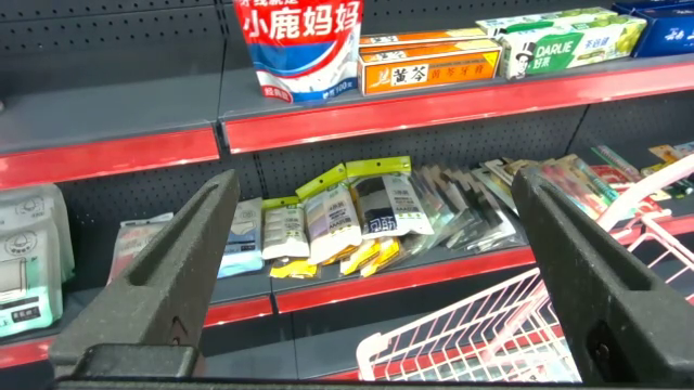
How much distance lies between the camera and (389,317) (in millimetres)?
1110

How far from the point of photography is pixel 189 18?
2.024ft

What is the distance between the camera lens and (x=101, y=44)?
0.62 meters

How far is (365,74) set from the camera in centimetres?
44.0

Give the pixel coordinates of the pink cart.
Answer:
(489, 324)

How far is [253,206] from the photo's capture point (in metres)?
0.84

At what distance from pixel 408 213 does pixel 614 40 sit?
1.419 ft

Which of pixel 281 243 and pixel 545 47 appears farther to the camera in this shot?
pixel 281 243

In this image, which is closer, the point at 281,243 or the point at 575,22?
the point at 575,22

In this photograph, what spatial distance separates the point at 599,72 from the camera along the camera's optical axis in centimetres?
51.3

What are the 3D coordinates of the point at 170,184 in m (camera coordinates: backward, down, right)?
(-0.835, -0.022, -0.401)

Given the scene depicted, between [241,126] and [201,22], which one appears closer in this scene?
[241,126]

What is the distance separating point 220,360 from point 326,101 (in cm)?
87.8

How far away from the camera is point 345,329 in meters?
1.07

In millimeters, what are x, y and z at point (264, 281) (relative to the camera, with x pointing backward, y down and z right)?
(-748, 180, -166)

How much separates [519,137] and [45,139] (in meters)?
0.96

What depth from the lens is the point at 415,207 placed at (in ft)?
2.51

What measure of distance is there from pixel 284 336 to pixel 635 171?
1.10m
